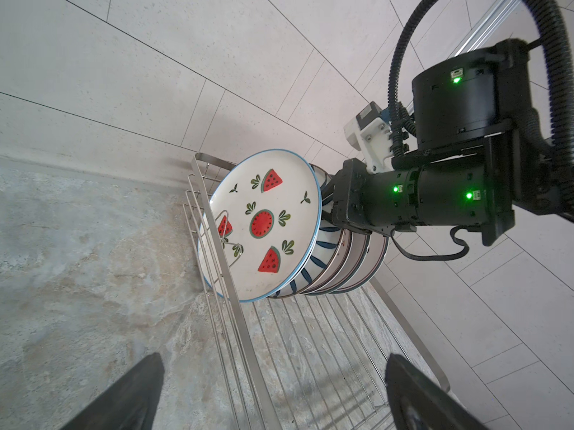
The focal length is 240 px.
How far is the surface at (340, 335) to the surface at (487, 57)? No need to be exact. Estimated: 418 mm.
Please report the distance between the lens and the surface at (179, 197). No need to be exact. Maybe 453 mm.
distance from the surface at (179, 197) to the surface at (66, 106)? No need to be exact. That's roughly 196 mm.
